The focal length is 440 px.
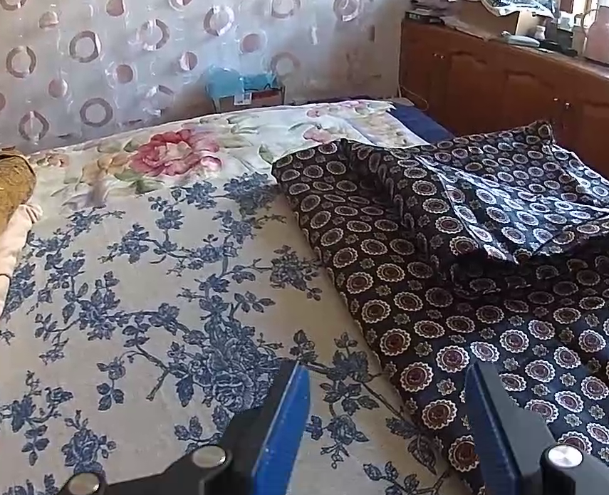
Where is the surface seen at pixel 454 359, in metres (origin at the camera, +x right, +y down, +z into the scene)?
(0.071, 0.054, 0.197)

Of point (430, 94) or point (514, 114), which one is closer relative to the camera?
point (514, 114)

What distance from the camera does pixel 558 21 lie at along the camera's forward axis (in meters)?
1.469

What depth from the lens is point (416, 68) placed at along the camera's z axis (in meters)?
2.077

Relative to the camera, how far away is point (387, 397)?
203 mm

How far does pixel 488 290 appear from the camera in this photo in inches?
9.29

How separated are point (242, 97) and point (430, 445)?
1.848m

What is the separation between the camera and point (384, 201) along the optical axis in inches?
11.96

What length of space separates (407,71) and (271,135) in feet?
4.199

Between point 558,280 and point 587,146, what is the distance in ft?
4.260

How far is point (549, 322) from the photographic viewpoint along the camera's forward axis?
0.213 m

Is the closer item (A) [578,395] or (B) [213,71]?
(A) [578,395]

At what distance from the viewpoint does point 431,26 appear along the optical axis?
1.868 metres

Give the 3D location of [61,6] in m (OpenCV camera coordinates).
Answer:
(-1.127, -1.039, 1.497)

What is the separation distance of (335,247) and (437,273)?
2.70 inches

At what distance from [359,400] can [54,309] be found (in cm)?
21.3

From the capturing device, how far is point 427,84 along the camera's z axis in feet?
6.610

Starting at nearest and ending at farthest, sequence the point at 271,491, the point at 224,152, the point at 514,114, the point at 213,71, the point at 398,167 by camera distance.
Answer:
1. the point at 271,491
2. the point at 398,167
3. the point at 224,152
4. the point at 514,114
5. the point at 213,71

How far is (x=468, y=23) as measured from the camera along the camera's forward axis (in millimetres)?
1649

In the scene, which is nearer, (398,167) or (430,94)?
(398,167)

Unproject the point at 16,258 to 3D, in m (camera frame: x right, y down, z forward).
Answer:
(-0.247, 0.007, 0.312)

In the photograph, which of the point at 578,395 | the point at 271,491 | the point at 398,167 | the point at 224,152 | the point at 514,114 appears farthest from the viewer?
the point at 514,114

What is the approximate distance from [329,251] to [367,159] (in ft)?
0.294
